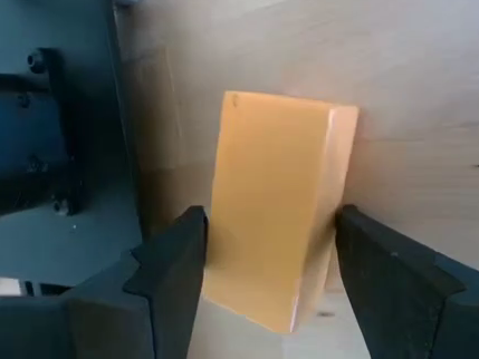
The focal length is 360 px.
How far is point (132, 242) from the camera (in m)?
0.125
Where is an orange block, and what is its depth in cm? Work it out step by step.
Location: (278, 214)
Edges: (260, 323), (292, 97)
Size in pixels = √((292 − 260)² + (323 − 97)²) = 228 px
Physical size ≈ 6.5 cm
Distance from the camera = focal length × physical size ÷ size in pixels = 360 × 6.5 ÷ 228 = 10.3 cm
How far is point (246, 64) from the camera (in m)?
0.136
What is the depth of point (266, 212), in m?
0.101
